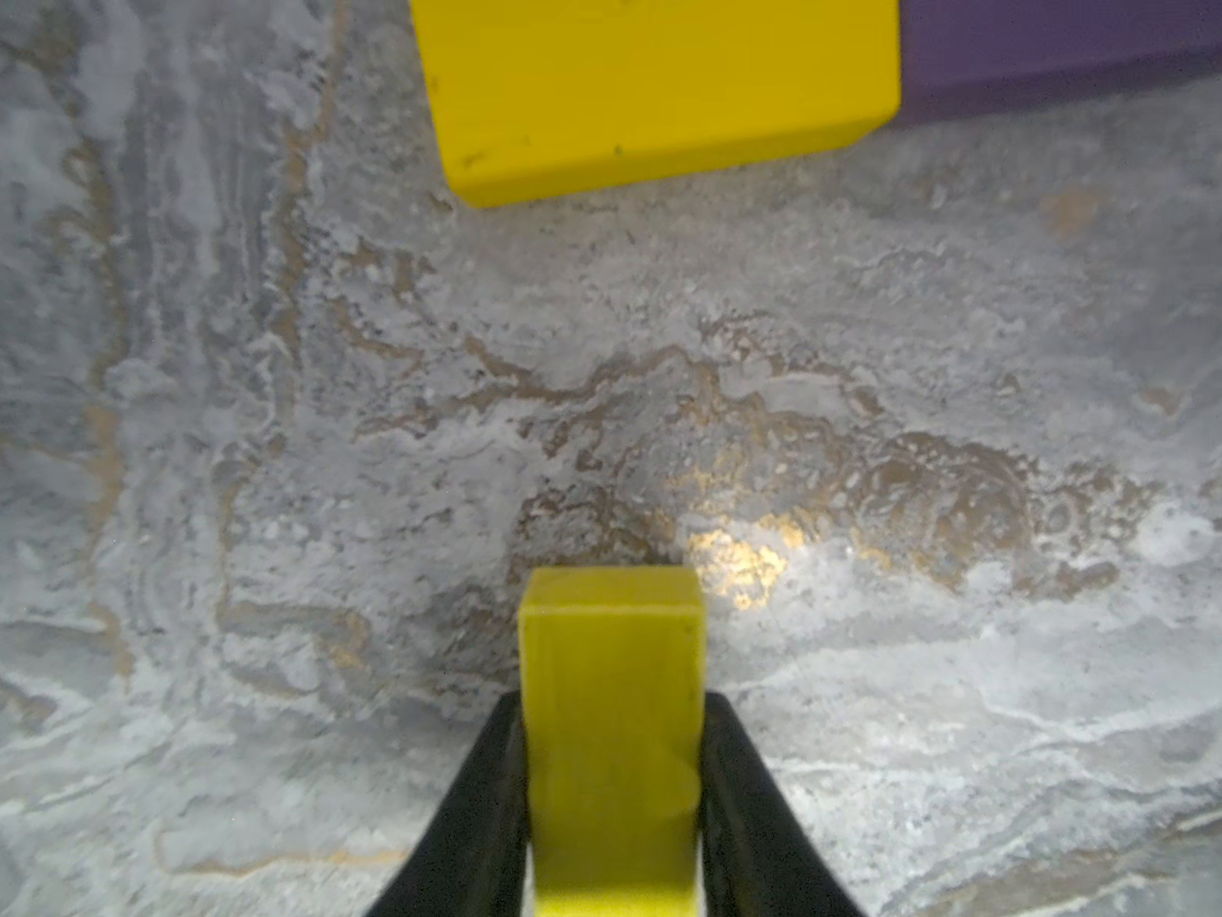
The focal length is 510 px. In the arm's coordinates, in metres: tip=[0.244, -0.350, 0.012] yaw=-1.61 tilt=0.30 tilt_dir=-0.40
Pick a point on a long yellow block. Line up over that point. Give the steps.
Long yellow block: pixel (612, 636)
Going straight down, the gripper lands at: (616, 725)
Error right in the image ≈ -0.002 m
Error up in the image ≈ 0.026 m
Image right, in the arm's axes = (cos(yaw), sin(yaw)) = (cos(-1.61), sin(-1.61)) = (-0.039, -0.999)
Image up, in the arm's axes = (-sin(yaw), cos(yaw)) = (0.999, -0.039)
Move = error right × image right + error up × image up = -0.002 × (-0.039, -0.999) + 0.026 × (0.999, -0.039) = (0.026, 0.001) m
Target = tip + move = (0.244, -0.350) + (0.026, 0.001) = (0.270, -0.349) m
Distance to move = √(0.026² + 0.001²) = 0.026 m
Lined up already (within 0.02 m)? 0.026 ≥ 0.02, so no
